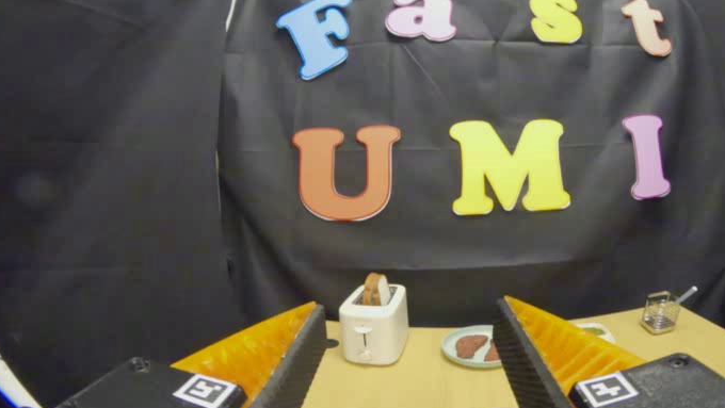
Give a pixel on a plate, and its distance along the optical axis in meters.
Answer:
(451, 352), 0.707 meters

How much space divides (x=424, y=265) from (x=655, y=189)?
0.780m

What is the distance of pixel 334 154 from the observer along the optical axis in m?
1.002

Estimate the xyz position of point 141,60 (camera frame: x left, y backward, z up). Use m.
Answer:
(0.638, -0.751, 0.429)

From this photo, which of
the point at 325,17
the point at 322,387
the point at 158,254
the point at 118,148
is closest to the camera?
the point at 322,387

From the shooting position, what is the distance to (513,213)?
90.0 centimetres

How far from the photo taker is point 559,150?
88.1 cm

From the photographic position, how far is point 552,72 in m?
0.885

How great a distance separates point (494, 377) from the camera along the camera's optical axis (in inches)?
23.27

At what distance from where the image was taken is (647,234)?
2.679 ft

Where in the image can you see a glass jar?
[659, 313]

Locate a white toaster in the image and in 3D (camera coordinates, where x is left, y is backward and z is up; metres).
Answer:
[373,324], at (-0.016, -0.674, -0.282)

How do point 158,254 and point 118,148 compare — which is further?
point 158,254

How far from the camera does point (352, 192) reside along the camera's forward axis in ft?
3.235

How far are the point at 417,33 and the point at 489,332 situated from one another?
40.17 inches

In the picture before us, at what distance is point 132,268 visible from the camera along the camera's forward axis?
0.734m

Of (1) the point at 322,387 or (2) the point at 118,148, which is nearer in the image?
(1) the point at 322,387

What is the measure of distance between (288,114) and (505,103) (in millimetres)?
664

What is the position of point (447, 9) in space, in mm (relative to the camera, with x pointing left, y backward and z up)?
(-261, -956, 734)

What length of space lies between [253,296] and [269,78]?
800 mm
